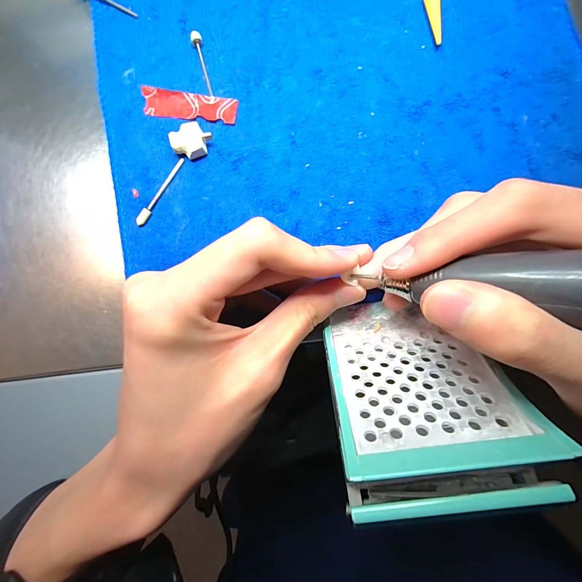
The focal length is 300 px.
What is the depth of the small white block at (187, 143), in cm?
17.9
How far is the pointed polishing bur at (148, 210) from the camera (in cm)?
18.4
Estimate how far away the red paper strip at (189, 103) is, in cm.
18.5
